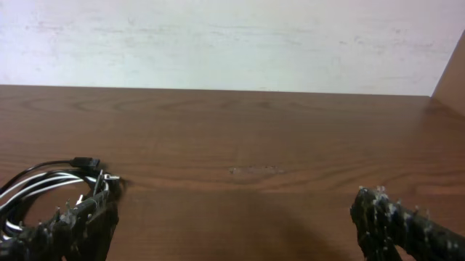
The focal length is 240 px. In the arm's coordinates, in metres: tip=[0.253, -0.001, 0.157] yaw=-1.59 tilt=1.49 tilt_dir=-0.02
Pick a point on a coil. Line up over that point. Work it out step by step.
Coil: at (43, 184)
Spot straight below the gripper: below the image
Error right in the image ≈ -0.246 m
Error up in the image ≈ 0.167 m
Image right, in the arm's axes = (cos(yaw), sin(yaw)) = (cos(-1.59), sin(-1.59)) = (-0.019, -1.000)
Image up, in the arm's axes = (-sin(yaw), cos(yaw)) = (1.000, -0.019)
Move = error right × image right + error up × image up = -0.246 × (-0.019, -1.000) + 0.167 × (1.000, -0.019) = (0.172, 0.243) m
Target = tip + move = (0.253, -0.001) + (0.172, 0.243) = (0.425, 0.242) m
Length of the move = √(0.172² + 0.243²) = 0.298 m
Lined up already (within 0.02 m)? 0.298 ≥ 0.02, so no
